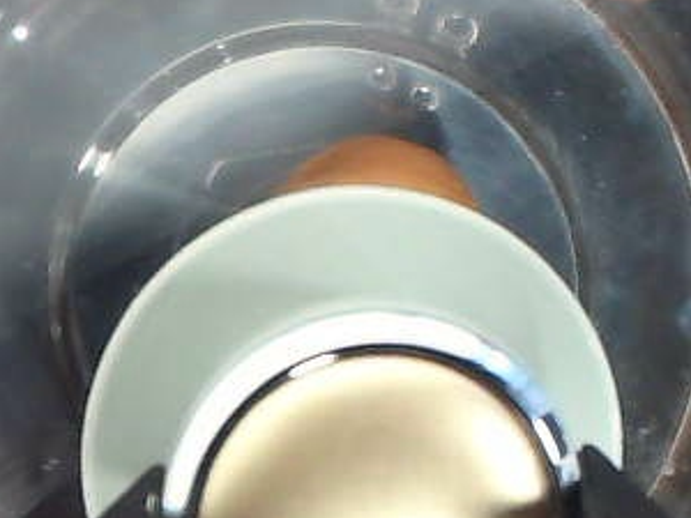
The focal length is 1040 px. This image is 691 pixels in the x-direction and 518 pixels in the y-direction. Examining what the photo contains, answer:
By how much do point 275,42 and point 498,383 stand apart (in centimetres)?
16.9

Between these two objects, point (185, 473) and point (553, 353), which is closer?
point (185, 473)

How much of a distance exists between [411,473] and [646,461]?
168mm

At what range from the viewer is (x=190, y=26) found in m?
0.250

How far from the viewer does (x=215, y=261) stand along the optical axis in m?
0.133

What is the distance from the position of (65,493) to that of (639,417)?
144 mm

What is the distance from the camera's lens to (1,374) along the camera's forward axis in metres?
0.258

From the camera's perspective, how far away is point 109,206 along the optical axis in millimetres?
269

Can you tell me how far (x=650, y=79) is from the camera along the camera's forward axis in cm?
24.5

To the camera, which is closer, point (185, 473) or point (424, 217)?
point (185, 473)

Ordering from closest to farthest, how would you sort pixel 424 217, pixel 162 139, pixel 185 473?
1. pixel 185 473
2. pixel 424 217
3. pixel 162 139

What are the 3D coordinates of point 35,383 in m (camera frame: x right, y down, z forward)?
(-0.077, 0.031, 0.265)

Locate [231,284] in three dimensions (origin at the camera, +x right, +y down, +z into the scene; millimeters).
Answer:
(-14, 3, 132)

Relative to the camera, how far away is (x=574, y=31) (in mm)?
246

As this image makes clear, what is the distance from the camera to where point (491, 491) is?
113 mm

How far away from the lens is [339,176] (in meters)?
0.238

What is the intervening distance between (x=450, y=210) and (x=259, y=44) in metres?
0.142

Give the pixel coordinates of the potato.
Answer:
[367,166]
